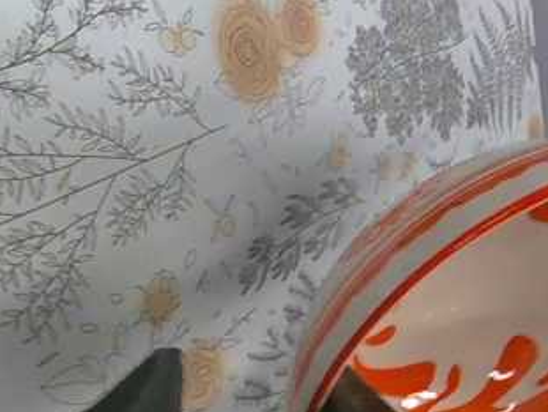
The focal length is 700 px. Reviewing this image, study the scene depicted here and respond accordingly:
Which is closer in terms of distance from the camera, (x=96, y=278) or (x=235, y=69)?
(x=96, y=278)

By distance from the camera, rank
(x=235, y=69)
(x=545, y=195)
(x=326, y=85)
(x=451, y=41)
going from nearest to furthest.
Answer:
1. (x=545, y=195)
2. (x=235, y=69)
3. (x=326, y=85)
4. (x=451, y=41)

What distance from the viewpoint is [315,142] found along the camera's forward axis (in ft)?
1.134

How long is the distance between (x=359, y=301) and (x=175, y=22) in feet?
0.620

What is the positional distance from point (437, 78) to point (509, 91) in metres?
0.127

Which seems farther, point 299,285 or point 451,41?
point 451,41

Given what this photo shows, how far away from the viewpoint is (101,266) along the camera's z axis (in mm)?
241

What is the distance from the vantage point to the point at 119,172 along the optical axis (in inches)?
9.87

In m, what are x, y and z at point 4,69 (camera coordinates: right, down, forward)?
(-0.083, -0.042, 0.218)

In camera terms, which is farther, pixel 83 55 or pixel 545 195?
pixel 83 55

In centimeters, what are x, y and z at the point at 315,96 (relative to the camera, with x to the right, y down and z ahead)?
(2.0, -5.3, 34.7)

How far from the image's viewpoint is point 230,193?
29.6 cm

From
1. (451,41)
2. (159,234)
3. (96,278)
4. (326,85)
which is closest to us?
(96,278)

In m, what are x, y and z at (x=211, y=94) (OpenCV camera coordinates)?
(-0.026, -0.045, 0.290)

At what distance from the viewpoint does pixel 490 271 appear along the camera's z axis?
174mm

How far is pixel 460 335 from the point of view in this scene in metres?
0.179

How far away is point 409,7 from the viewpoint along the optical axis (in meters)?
0.426

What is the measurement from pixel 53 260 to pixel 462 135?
0.331m

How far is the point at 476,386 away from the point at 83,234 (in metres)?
0.137

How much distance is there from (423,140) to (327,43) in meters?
0.110

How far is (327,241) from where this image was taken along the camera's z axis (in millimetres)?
351

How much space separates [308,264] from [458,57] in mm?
217

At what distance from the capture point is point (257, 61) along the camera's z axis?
0.313 metres
